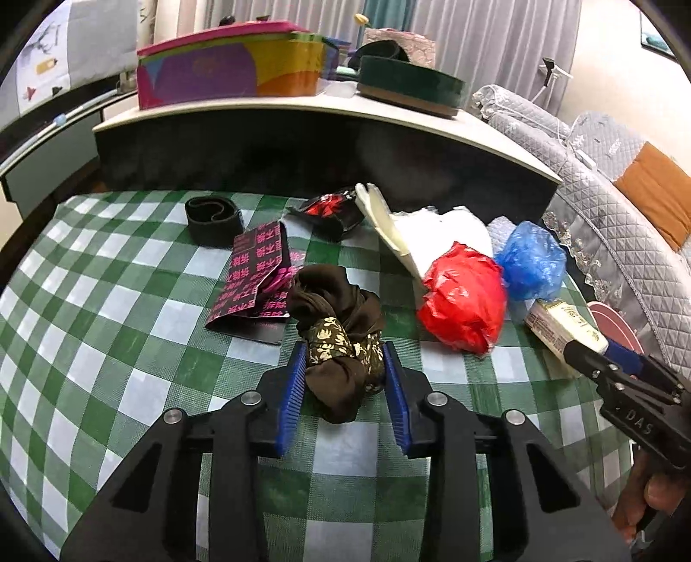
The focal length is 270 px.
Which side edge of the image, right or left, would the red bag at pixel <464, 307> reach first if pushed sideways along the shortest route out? Right.
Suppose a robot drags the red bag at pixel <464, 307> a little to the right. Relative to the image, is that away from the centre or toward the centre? Away from the centre.
